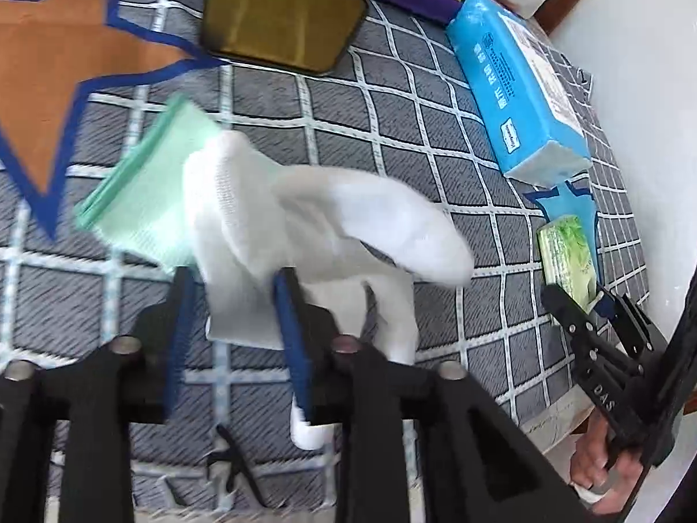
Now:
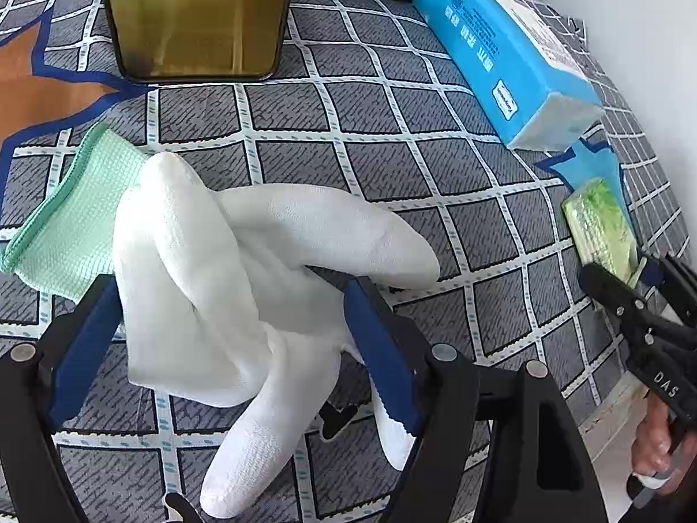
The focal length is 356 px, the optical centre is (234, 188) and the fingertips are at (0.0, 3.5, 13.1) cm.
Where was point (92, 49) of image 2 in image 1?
[169, 13]
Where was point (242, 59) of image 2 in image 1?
[304, 53]
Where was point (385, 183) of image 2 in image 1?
[407, 184]
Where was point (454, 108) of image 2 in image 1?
[467, 133]
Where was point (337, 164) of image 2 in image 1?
[373, 161]
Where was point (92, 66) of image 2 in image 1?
[167, 29]
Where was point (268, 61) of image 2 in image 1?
[328, 61]
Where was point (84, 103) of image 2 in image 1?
[161, 63]
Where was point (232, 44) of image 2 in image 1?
[297, 38]
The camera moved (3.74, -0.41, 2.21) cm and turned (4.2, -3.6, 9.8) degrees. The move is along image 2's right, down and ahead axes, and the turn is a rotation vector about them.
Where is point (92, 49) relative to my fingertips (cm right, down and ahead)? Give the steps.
Same point in image 1: (169, 13)
Lens distortion: too large to triangulate
Estimated depth ≈ 18.1 cm
Right of the camera ≈ -8.1 cm
Down from the camera ≈ -7.9 cm
Offset = (right, down, depth) - fingertips = (-8.1, -7.9, 18.1) - (0.0, 3.5, 13.1) = (-8.1, -11.4, 5.0) cm
Between the fingers? no
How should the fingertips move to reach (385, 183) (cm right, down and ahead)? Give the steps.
Same point in image 1: (407, 184)
Lens distortion: too large to triangulate
Estimated depth ≈ 15.1 cm
Right of the camera ≈ 6.8 cm
Down from the camera ≈ -0.2 cm
Offset = (right, down, depth) - fingertips = (6.8, -0.2, 15.1) - (0.0, 3.5, 13.1) = (6.8, -3.7, 2.0) cm
Between the fingers? no
